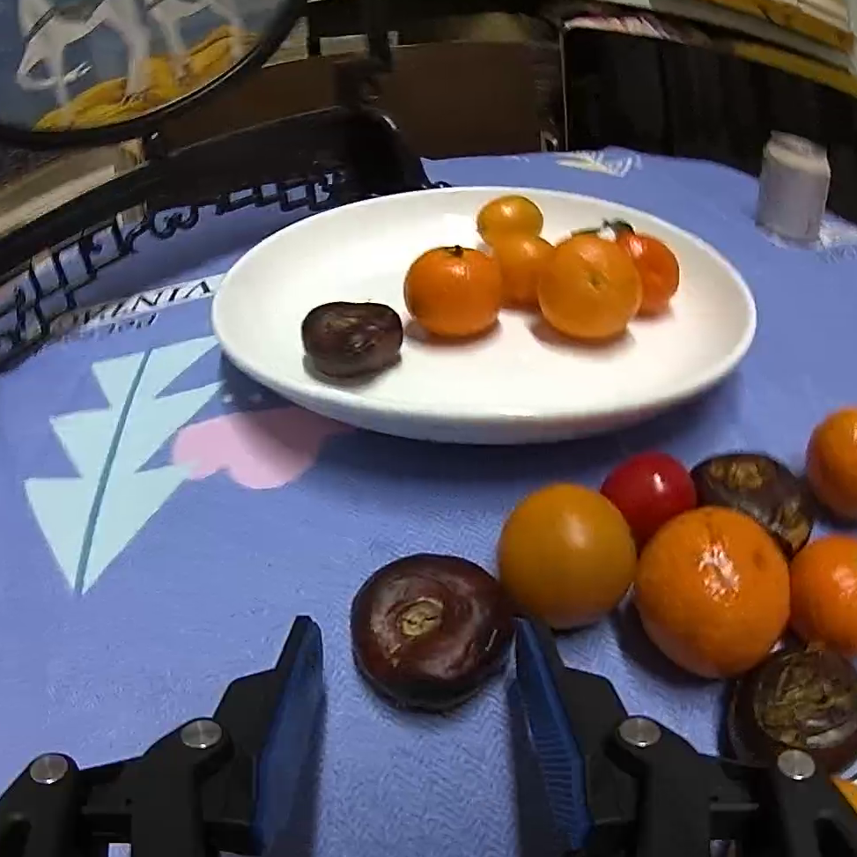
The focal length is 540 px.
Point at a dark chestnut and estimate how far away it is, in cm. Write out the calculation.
Pixel: (432, 619)
Opposite edges: (431, 554), (431, 710)
Size in the image = 710 - 554 = 156 px
Physical size ≈ 4.0 cm
Depth = focal length * physical size / size in the image = 540 * 4.0 / 156 = 13.8 cm
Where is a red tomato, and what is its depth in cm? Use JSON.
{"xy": [648, 488], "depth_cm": 14.6}
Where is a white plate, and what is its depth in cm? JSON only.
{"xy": [511, 385], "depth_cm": 21.1}
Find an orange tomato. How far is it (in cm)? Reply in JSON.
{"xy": [453, 290], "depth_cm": 21.2}
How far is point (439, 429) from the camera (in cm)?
16.1
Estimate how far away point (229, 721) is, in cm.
8.3
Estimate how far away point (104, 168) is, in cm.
79.4
